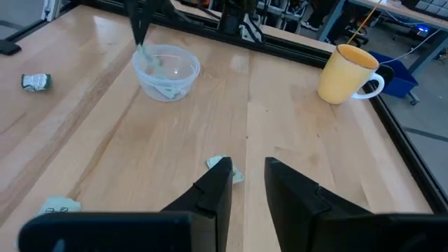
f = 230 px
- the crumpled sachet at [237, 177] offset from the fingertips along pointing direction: 0.161 metres
